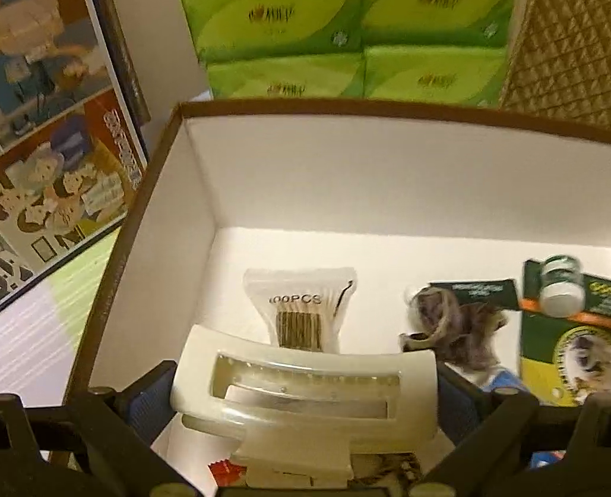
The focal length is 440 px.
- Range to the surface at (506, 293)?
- ~288 mm.
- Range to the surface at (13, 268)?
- ~288 mm.
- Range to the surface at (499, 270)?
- ~302 mm.
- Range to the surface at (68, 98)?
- ~244 mm.
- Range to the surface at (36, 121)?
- ~236 mm.
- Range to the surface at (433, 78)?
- ~359 mm.
